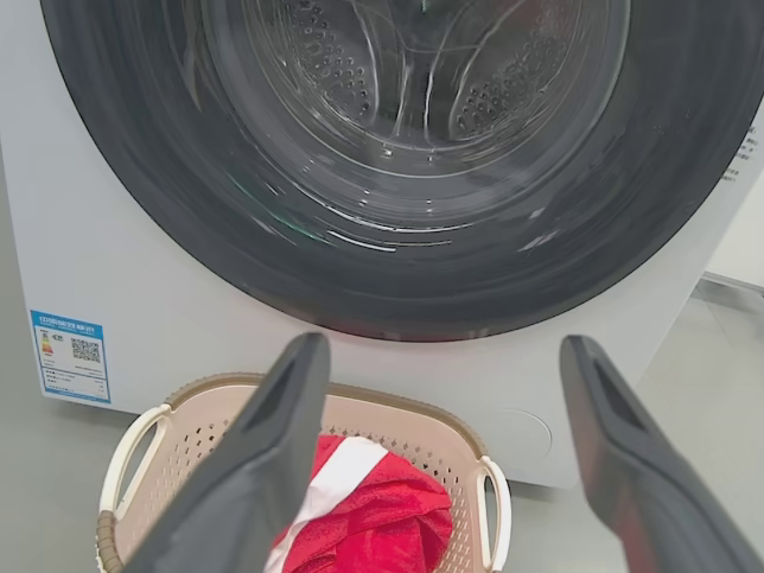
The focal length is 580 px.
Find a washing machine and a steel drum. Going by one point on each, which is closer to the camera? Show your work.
Washing machine: at (87, 268), depth ≈ 50.2 cm
Steel drum: at (407, 65), depth ≈ 44.8 cm
Compare the depths: 44.8 < 50.2
Closer to the camera: steel drum
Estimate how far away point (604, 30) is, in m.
0.398
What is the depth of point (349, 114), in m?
0.458
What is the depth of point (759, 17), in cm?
36.1
